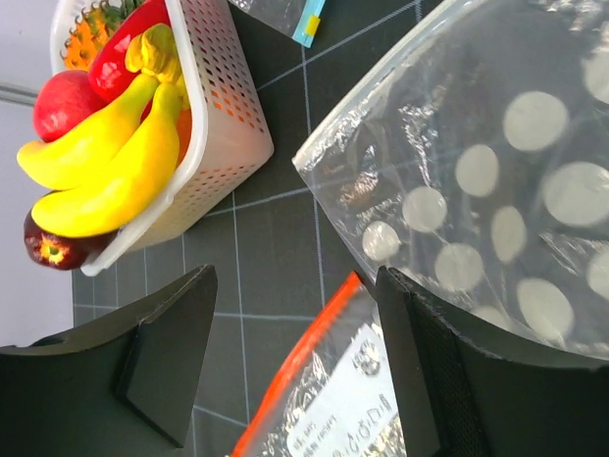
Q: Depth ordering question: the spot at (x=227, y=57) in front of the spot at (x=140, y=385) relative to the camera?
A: no
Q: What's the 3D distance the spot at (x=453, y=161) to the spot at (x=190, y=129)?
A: 17.8cm
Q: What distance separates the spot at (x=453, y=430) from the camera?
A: 7.4cm
